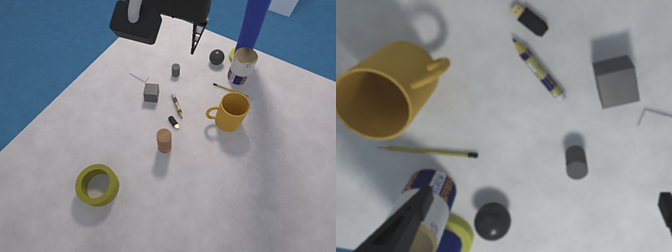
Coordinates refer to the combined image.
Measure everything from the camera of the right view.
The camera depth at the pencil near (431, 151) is 517 mm.
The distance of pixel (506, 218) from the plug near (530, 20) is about 287 mm.
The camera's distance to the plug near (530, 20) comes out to 404 mm.
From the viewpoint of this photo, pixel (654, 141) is 474 mm away.
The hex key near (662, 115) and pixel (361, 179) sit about 452 mm from each other.
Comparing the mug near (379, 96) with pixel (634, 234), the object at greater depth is pixel (634, 234).
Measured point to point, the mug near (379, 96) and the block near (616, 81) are 296 mm apart.
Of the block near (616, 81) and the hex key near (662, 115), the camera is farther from the hex key.
